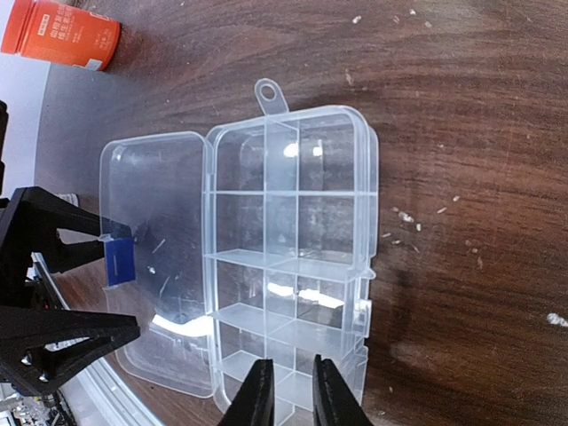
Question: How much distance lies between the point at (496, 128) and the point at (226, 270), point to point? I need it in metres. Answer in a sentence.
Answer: The distance from the point at (496, 128) to the point at (226, 270) is 0.118 m.

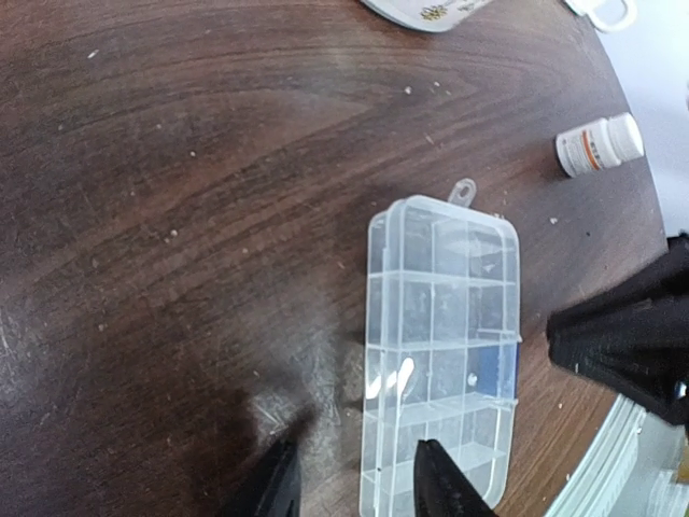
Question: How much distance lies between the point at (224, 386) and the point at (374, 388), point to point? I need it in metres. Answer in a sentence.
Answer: The distance from the point at (224, 386) to the point at (374, 388) is 0.050 m.

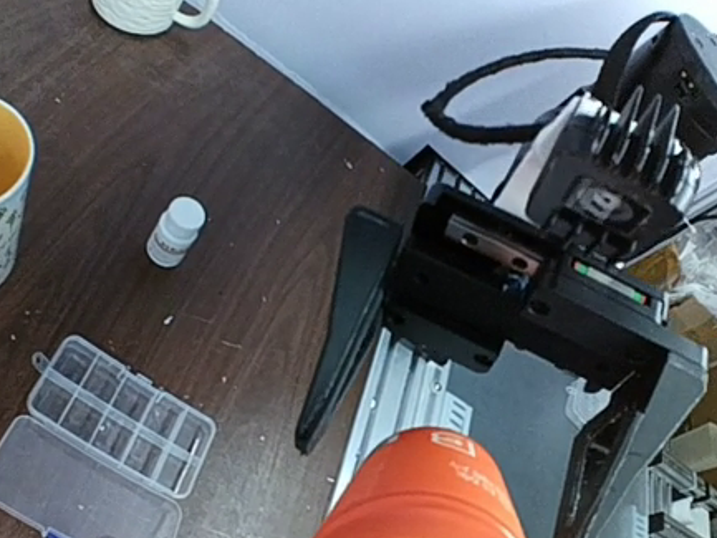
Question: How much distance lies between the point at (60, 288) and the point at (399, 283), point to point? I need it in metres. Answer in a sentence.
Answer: The distance from the point at (60, 288) to the point at (399, 283) is 0.289 m.

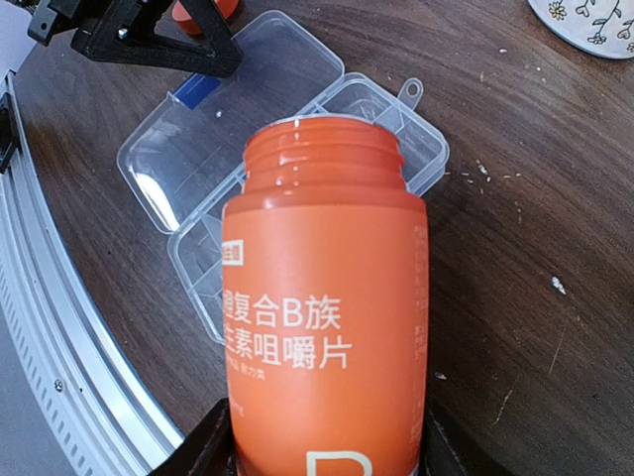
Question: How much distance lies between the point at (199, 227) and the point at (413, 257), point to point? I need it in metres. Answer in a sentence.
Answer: The distance from the point at (199, 227) to the point at (413, 257) is 0.134 m.

